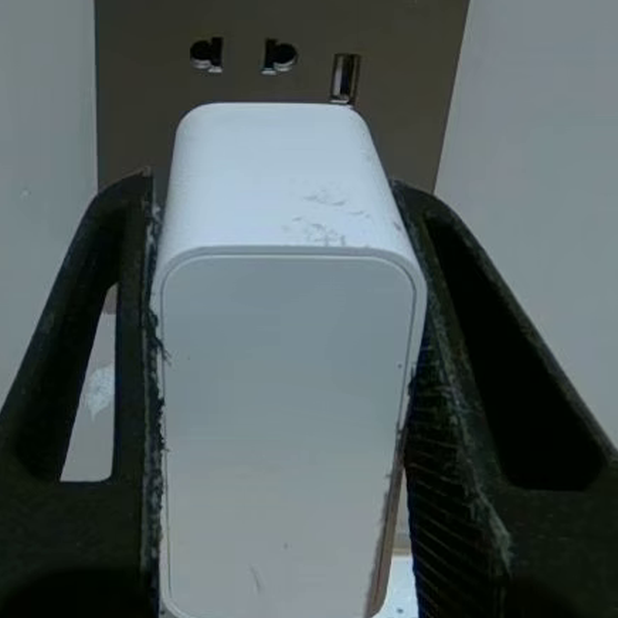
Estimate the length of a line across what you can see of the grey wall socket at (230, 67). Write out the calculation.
Physical span ≈ 8.1 cm
Endpoints: (93, 65), (456, 71)
Apparent span = √((456 − 93)² + (71 − 65)²) = 363 px
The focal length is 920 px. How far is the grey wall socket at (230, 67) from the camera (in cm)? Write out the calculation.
Distance = focal length × physical span / apparent span = 920 × 8.1 / 363 = 20.5 cm
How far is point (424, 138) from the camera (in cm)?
21.3
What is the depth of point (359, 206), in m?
0.088
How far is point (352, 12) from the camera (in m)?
0.199
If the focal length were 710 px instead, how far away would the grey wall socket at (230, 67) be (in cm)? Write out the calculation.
Distance = focal length × physical span / apparent span = 710 × 8.1 / 363 = 15.8 cm
